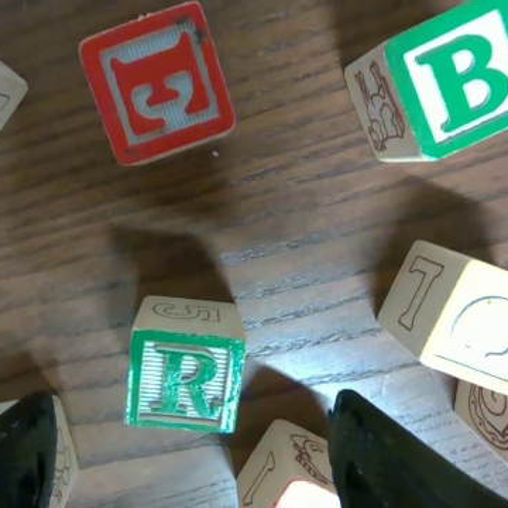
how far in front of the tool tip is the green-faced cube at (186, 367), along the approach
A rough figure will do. 2 centimetres
